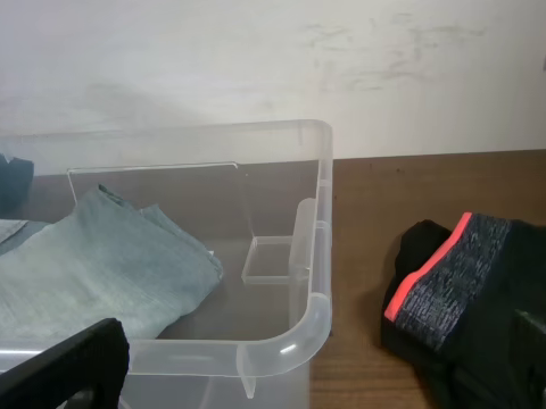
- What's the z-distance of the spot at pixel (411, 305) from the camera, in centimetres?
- Approximately 25.2 centimetres.
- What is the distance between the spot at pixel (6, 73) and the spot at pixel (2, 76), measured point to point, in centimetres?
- Approximately 1.0 centimetres.
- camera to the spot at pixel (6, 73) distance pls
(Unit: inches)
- Approximately 24.0 inches.
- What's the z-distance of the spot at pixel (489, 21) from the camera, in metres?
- Approximately 0.498 metres.
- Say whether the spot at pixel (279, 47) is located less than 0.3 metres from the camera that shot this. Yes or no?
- No.
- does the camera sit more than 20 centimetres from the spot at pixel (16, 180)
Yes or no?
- Yes.
